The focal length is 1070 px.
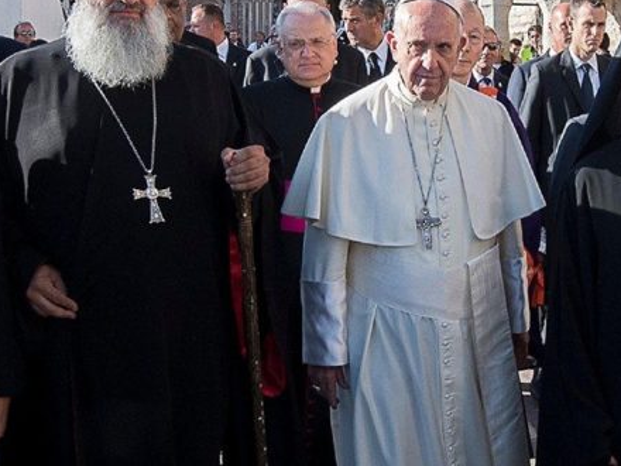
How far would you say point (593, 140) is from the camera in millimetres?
2920

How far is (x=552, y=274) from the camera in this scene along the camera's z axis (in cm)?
287

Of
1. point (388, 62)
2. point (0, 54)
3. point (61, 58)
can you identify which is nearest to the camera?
point (61, 58)

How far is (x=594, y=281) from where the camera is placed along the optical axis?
2.84 meters

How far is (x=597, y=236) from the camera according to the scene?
9.32ft

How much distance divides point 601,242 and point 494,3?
15.7 metres

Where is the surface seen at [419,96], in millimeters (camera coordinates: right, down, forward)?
(315, -392, 3061)

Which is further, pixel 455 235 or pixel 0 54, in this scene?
pixel 0 54

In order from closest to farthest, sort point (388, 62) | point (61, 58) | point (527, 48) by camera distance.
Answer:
point (61, 58), point (388, 62), point (527, 48)

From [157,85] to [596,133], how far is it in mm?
1212

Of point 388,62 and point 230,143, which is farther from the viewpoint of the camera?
point 388,62

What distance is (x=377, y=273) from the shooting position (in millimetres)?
3098

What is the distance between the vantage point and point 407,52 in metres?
3.00

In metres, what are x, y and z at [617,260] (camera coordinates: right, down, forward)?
(0.81, 0.07, 2.80)

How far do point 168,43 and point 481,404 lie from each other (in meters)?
1.36

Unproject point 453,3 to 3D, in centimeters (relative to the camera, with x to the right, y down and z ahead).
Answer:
(43, -69, 319)

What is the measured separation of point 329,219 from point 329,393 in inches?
19.4

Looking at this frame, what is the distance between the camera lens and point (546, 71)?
536 centimetres

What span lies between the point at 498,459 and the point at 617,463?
402mm

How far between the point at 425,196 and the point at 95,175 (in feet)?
3.05

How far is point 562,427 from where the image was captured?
9.16 ft

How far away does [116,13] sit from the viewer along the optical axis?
288 centimetres
